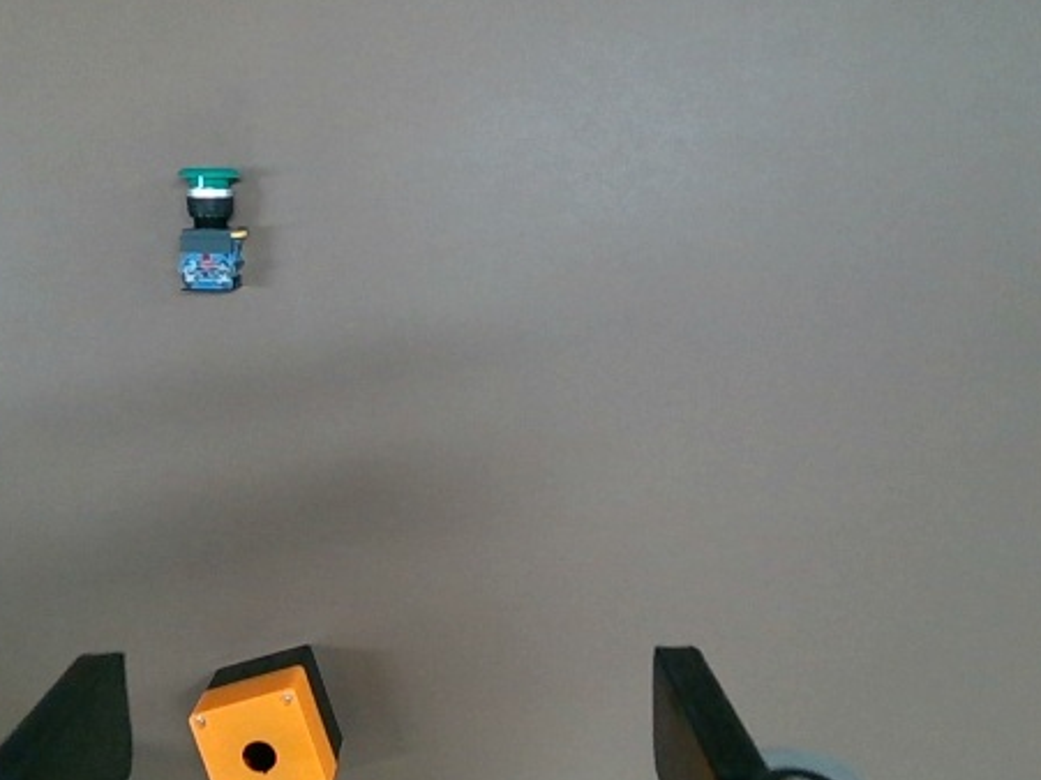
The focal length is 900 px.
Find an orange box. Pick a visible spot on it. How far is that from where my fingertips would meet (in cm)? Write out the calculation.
Where the fingertips would meet: at (392, 665), depth ≈ 16.4 cm
Orange box: at (264, 723), depth ≈ 57.2 cm
Forward = object depth - fingertip depth = 57.2 - 16.4 = 40.8 cm
Right of the fingertips ≈ -10.9 cm
Down from the fingertips ≈ 18.7 cm
Distance = √(forward² + right² + down²) = √(40.8² + (-10.9)² + 18.7²) = 46.2 cm
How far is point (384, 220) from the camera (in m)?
0.592
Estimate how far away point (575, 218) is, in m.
0.589
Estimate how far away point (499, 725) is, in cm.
63.7
